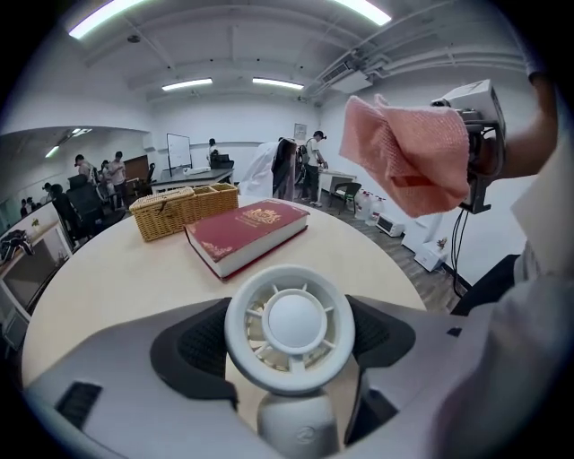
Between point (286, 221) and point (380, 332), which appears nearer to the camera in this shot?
point (380, 332)

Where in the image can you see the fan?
(289, 330)

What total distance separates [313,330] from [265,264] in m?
0.182

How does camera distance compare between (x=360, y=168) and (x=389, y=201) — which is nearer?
(x=389, y=201)

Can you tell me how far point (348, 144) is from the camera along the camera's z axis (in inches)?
4.39

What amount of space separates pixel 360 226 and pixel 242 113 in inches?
181.77

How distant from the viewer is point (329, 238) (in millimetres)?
356

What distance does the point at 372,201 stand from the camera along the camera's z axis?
235.4 cm

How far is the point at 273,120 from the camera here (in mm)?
3633

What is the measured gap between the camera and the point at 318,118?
3.878 m

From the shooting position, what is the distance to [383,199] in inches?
90.31

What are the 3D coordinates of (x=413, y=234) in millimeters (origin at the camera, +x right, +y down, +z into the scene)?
(1976, 34, 1659)

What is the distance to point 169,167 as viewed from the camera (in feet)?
8.788

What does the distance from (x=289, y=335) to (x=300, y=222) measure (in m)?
0.290

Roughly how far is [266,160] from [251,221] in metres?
0.571

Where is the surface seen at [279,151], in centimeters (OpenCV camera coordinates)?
(-3.8, -45.5, 70.1)

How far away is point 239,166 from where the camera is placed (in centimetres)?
410.8

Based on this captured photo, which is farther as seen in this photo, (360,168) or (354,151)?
(360,168)
